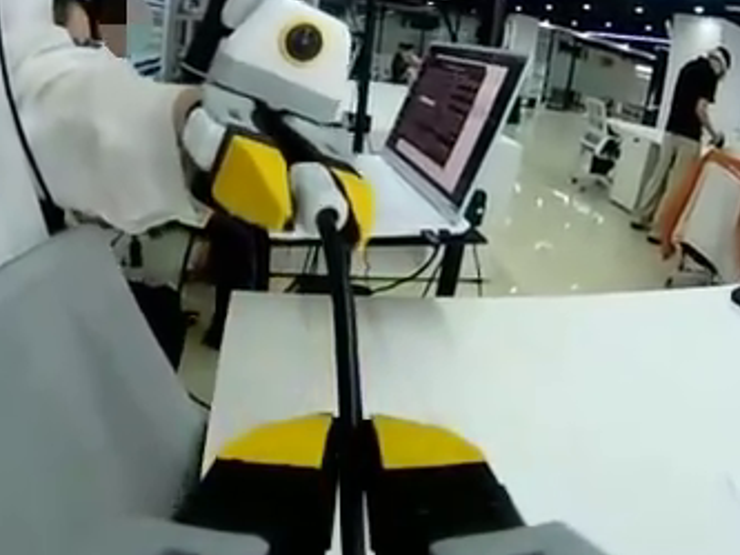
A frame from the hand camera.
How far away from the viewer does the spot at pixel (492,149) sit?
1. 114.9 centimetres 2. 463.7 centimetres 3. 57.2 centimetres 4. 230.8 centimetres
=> 3. 57.2 centimetres
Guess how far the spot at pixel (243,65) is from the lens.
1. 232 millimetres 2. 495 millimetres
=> 1. 232 millimetres
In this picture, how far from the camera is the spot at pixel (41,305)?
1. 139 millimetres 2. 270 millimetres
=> 2. 270 millimetres
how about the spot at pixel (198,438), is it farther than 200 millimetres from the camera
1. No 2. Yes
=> 2. Yes
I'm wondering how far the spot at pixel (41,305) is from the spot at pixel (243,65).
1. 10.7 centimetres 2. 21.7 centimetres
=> 2. 21.7 centimetres
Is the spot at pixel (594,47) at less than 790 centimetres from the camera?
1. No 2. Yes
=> 2. Yes
